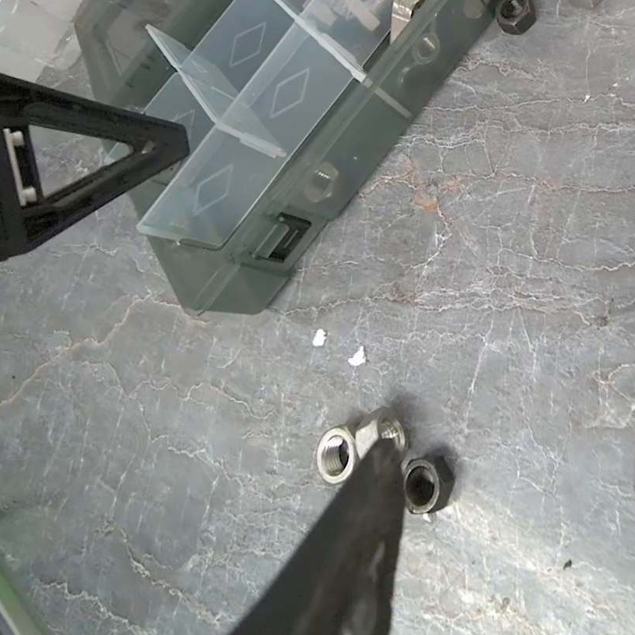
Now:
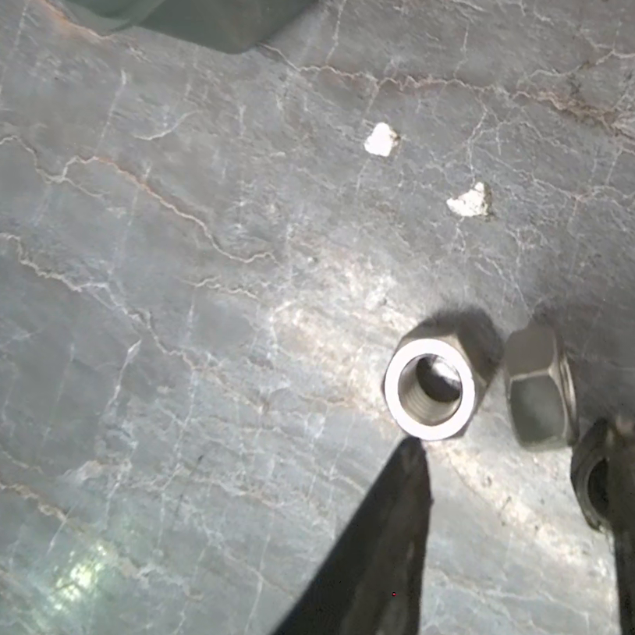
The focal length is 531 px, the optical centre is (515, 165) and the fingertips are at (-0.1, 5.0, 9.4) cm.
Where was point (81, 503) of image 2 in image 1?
[189, 582]
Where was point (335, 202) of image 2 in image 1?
[301, 375]
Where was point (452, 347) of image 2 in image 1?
[344, 430]
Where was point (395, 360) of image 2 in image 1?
[321, 445]
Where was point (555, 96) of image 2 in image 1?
[389, 294]
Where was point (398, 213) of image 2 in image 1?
[328, 372]
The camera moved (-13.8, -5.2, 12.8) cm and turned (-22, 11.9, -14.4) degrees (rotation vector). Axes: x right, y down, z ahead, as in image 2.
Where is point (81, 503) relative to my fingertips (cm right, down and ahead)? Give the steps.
Same point in image 1: (189, 582)
Lens distortion: small, but non-square pixels can throw off triangulation
Depth by eye ≈ 15.4 cm
Right of the camera ≈ -12.7 cm
Down from the camera ≈ 9.2 cm
Offset = (right, down, depth) - fingertips = (-12.7, 9.2, 15.4) - (-0.1, 5.0, 9.4) = (-12.6, 4.2, 6.0) cm
Between the fingers? no
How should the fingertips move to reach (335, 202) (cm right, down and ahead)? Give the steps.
Same point in image 1: (301, 375)
Lens distortion: small
With the camera's turn undone = (301, 375) rotated by (22, -11.9, 14.4) degrees = (152, 97)
Disparity in x = 152 - 335 = -183 px
Pixels from centre = 152 - 515 = -363 px
Depth = (focal length × move right - pixels from centre × move ahead) / disparity = (531 × (-13.8) - (-363) × 12.8) / (-183) = (-7327.8 - (-4646.4)) / (-183) = -2681.4 / (-183) = 14.7 cm
Right of the camera = (x - centre x) × depth / focal length = (335 - 515) × 14.7 / 531 = -5.0 cm
Down from the camera = (y - centre y) × depth / focal length = (202 - 165) × 14.7 / 531 = 1.0 cm
Offset = (right, down, depth) - fingertips = (-5.0, 1.0, 14.7) - (-0.1, 5.0, 9.4) = (-4.9, -4.0, 5.3) cm
Between the fingers? no
